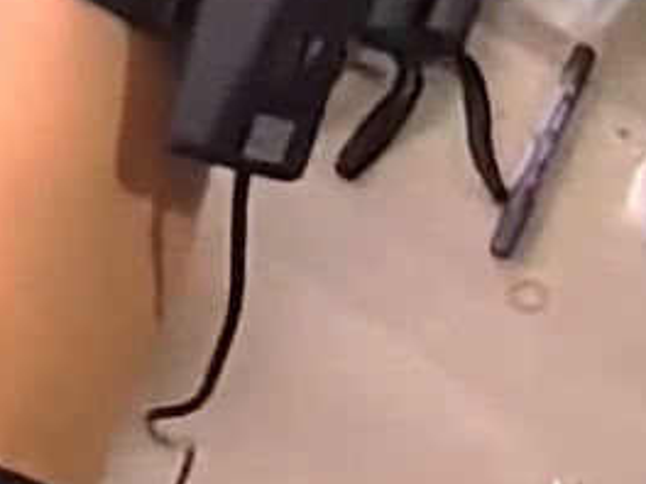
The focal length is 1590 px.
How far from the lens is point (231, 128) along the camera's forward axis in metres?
0.338

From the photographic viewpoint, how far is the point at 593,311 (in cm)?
85.4

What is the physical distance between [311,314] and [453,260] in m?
0.082

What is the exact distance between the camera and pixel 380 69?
0.882m

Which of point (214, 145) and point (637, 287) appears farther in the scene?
point (637, 287)

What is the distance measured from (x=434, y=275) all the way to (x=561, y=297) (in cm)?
6.8

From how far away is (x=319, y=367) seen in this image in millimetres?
844

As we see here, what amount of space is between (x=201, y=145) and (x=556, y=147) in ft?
1.818

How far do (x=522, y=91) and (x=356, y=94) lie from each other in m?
0.092

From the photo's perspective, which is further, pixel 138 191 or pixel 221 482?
pixel 221 482

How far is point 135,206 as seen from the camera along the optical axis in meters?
0.359

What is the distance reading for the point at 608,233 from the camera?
86.3 cm

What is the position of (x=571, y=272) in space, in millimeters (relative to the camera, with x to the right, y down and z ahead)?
(132, 16, 858)

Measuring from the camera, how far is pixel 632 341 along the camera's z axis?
847mm

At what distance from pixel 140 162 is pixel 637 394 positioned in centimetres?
53.3

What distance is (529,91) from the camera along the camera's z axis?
883 mm

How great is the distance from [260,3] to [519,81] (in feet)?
1.867

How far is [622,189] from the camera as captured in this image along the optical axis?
2.850ft

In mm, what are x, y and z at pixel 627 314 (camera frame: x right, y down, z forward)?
(160, 38, 852)

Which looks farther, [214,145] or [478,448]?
[478,448]

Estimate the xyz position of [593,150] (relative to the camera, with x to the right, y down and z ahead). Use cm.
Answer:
(14.7, -5.0, 87.8)
